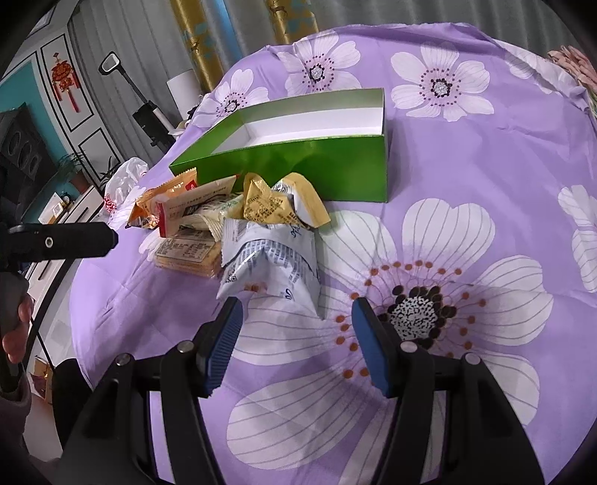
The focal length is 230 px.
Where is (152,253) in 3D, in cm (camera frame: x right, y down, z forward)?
(-19.3, 1.2, 25.5)

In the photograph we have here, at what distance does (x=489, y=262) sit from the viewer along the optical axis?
13.6 centimetres

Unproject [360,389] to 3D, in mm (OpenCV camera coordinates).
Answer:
(35, 84, 109)

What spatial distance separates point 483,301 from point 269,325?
0.508 feet

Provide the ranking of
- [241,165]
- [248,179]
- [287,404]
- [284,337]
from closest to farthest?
[287,404], [284,337], [248,179], [241,165]

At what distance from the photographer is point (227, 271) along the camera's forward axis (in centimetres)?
14.3

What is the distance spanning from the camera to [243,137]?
399mm

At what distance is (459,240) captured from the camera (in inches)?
6.21

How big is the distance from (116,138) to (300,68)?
87.90 inches

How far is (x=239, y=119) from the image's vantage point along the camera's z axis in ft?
1.248

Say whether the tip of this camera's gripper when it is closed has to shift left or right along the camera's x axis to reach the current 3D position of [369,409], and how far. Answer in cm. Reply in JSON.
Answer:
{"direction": "right", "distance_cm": 3.8}

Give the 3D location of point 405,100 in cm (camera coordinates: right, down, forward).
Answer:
(23.0, -31.0, 38.8)

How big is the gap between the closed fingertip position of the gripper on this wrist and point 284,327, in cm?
3.3

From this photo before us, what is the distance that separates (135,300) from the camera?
0.661ft

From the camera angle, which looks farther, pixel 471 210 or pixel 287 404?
pixel 471 210

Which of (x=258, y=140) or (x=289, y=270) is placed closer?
(x=289, y=270)

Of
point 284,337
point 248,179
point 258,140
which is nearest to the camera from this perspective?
point 284,337

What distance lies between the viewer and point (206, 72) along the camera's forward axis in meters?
0.920

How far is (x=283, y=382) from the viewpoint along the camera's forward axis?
12.3 centimetres

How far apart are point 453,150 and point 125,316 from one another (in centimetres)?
45.3

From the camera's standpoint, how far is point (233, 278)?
0.443ft

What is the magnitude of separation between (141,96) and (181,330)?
58.56 inches

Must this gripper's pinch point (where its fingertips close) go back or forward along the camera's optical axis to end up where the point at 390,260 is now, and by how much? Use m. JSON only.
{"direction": "forward", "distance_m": 0.036}

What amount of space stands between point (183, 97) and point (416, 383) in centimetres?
134.5

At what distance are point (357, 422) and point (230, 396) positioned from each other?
8.2cm

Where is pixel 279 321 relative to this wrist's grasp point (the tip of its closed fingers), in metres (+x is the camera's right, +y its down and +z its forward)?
(-0.016, 0.019, 0.026)
